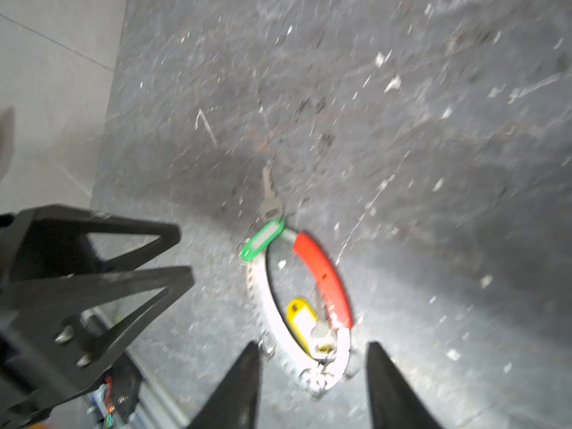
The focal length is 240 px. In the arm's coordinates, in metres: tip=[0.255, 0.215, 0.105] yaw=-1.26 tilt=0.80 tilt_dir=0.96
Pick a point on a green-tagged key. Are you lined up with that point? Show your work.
Green-tagged key: at (256, 245)
Going straight down, the gripper lands at: (382, 304)
Gap right in the picture ≈ -0.106 m
Gap up in the picture ≈ 0.042 m
Picture right, in the arm's axes = (cos(yaw), sin(yaw)) = (cos(-1.26), sin(-1.26)) = (0.306, -0.952)
Picture up, in the arm's axes = (-sin(yaw), cos(yaw)) = (0.952, 0.306)
Move = gap right * picture right + gap up * picture up = -0.106 * (0.306, -0.952) + 0.042 * (0.952, 0.306) = (0.008, 0.114) m
Target = tip + move = (0.255, 0.215) + (0.008, 0.114) = (0.263, 0.329) m
Length of the move = sqrt(0.008^2 + 0.114^2) = 0.114 m
Lined up (within 0.02 m)? 0.114 >= 0.02, so no
